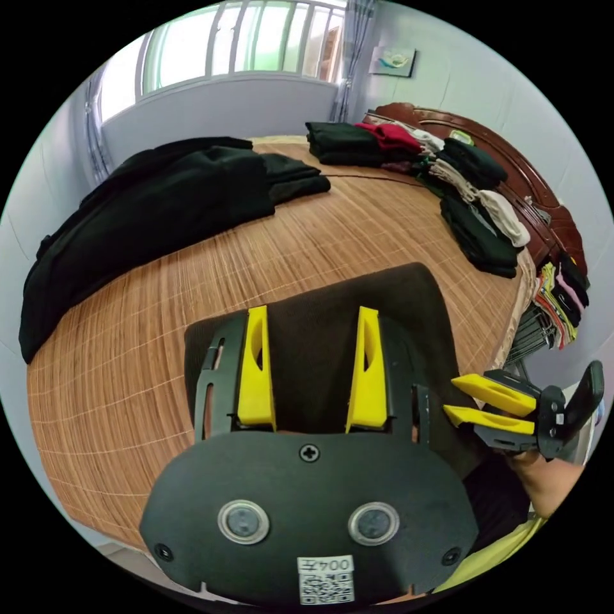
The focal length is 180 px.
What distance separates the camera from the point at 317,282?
0.293 m

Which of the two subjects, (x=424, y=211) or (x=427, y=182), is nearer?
(x=424, y=211)

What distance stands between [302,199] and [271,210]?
0.379 feet

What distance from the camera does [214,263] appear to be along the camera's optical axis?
0.291 meters

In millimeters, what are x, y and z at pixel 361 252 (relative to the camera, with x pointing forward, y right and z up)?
(347, 108, 123)

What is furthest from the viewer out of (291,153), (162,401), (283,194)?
(291,153)

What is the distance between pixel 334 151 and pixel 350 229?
557 mm

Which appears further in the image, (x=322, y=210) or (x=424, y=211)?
(x=424, y=211)

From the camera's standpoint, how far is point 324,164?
24.65 inches

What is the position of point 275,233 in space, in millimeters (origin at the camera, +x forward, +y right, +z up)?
(346, -67, 164)

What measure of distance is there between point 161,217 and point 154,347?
25.3 cm

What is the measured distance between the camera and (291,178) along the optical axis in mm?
415

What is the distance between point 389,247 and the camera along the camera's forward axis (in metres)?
0.372

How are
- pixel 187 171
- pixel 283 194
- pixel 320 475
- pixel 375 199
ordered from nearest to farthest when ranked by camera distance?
pixel 320 475
pixel 187 171
pixel 283 194
pixel 375 199

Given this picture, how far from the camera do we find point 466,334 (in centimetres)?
28.0

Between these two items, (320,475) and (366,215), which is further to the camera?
(366,215)

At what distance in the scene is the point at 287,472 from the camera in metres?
0.041

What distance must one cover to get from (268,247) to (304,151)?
0.873 meters

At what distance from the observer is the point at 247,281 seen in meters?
0.279

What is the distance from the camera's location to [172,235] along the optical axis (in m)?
0.279

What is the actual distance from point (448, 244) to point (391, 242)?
263 mm

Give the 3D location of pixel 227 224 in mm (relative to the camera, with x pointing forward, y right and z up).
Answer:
(328, -169, 186)

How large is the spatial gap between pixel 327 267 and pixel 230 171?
12.19 inches
